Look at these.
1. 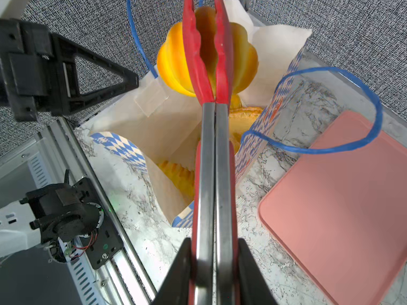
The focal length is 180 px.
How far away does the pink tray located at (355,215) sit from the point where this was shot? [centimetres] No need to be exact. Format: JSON {"estimate_cm": 38}
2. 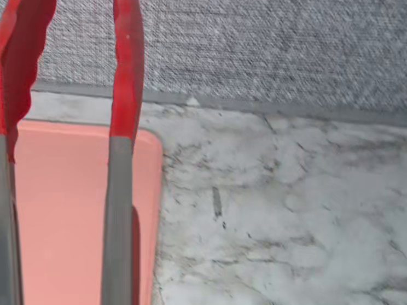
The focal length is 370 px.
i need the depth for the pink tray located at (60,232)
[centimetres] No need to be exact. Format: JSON {"estimate_cm": 45}
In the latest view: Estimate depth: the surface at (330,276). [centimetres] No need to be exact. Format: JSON {"estimate_cm": 50}
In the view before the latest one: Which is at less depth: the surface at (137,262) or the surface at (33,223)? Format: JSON {"estimate": "surface at (33,223)"}
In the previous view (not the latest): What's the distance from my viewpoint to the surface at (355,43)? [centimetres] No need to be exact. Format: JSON {"estimate_cm": 46}
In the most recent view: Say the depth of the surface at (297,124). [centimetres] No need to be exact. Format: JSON {"estimate_cm": 61}
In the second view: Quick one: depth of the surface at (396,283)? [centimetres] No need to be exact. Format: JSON {"estimate_cm": 51}
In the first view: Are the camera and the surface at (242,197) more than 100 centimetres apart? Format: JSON {"estimate": false}
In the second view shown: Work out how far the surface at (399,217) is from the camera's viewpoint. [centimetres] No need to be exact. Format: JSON {"estimate_cm": 56}
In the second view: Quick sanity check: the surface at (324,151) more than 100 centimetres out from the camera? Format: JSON {"estimate": false}
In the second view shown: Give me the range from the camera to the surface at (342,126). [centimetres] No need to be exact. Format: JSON {"estimate_cm": 62}
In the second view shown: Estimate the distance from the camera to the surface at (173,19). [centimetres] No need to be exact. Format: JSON {"estimate_cm": 55}
